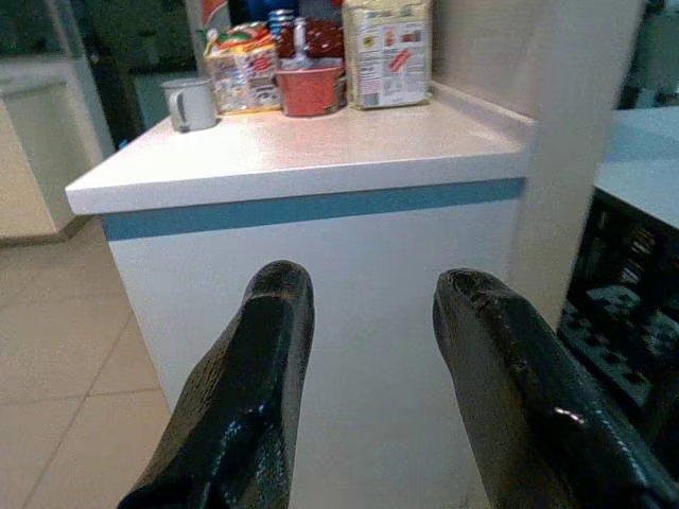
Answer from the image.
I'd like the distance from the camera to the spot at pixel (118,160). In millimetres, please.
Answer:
577 mm
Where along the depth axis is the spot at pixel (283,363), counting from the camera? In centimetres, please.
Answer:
6.4 cm
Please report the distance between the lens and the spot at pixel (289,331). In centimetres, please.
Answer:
7.1 cm
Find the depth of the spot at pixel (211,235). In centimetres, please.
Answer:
52.5 cm
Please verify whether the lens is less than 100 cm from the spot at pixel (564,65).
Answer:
Yes
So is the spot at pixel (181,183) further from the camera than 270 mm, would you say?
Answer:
Yes
